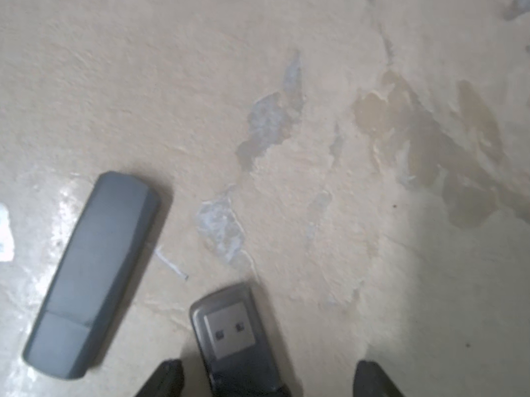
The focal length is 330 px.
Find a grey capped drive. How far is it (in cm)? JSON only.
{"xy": [95, 269], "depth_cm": 9.6}
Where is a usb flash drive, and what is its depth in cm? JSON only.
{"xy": [237, 341], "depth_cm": 9.6}
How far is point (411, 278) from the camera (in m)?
0.111
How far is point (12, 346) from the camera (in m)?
0.098
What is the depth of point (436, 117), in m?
0.120
